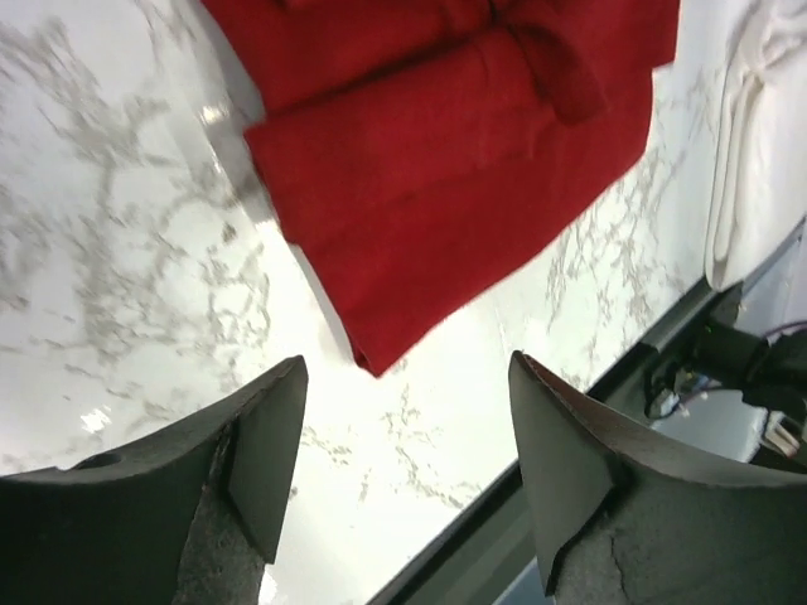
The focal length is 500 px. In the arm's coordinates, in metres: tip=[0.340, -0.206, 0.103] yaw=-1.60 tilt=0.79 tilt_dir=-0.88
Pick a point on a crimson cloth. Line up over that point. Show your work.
Crimson cloth: at (421, 175)
Where the gripper would land: (275, 280)
Offset right in the picture ~ 0.063 m
Offset up in the picture ~ 0.044 m
Picture right, in the arm's axes = (cos(yaw), sin(yaw)) = (cos(-1.60), sin(-1.60)) = (-0.029, -1.000)
Picture up, in the arm's axes = (-sin(yaw), cos(yaw)) = (1.000, -0.029)
Move = offset right * picture right + offset up * picture up = 0.063 * (-0.029, -1.000) + 0.044 * (1.000, -0.029) = (0.042, -0.064) m
Goal = tip + move = (0.340, -0.206) + (0.042, -0.064) = (0.382, -0.270) m
Distance to move = sqrt(0.042**2 + (-0.064)**2) = 0.077 m
Already lined up (within 0.02 m)? 0.077 >= 0.02, so no
